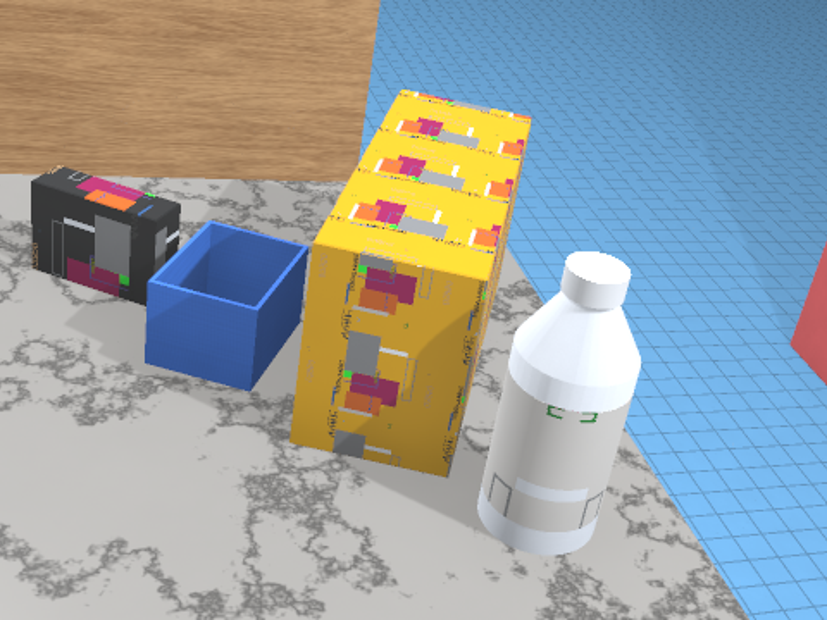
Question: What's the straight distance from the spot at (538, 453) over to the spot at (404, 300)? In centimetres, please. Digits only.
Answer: 9.8

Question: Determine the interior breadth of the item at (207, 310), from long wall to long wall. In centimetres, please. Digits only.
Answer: 5.7

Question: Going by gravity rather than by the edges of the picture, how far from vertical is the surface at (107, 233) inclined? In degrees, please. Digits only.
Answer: 0

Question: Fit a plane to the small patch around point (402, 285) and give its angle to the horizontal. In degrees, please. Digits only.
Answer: 90

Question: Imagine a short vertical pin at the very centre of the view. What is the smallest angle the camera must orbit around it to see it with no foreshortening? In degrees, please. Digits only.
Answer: 31

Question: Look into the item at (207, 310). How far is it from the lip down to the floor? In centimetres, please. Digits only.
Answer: 5.0

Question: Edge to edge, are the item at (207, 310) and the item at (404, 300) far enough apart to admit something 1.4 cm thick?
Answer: yep

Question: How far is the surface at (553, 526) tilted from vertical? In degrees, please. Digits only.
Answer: 1

